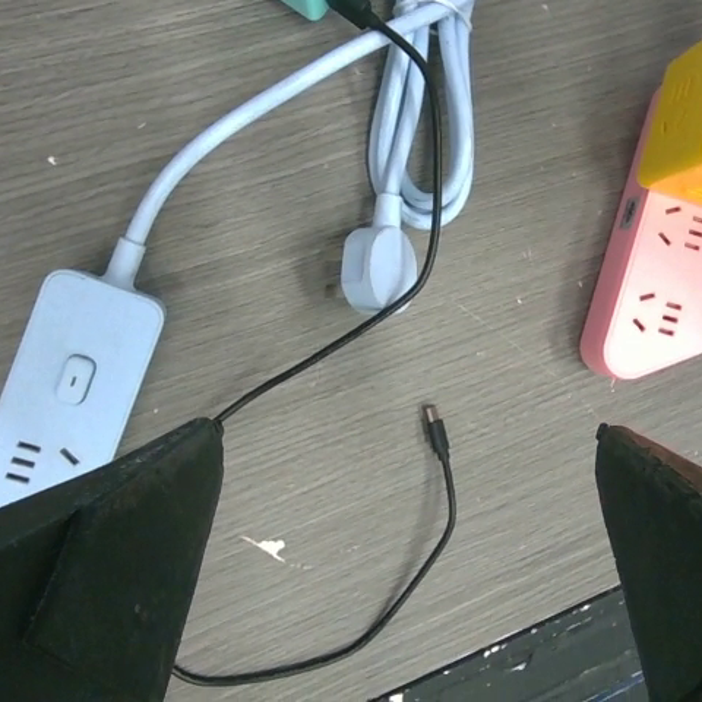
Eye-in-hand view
<question>If the gripper's lateral error is its position minus the white power strip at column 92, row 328's, with rightward positive in the camera view, is that error negative or positive?
(a) positive
(b) negative</question>
<answer>(a)</answer>
<question>If the white power strip were nudged toward the picture's centre line, which way would it travel, right or left?
(a) left
(b) right</question>
<answer>(b)</answer>
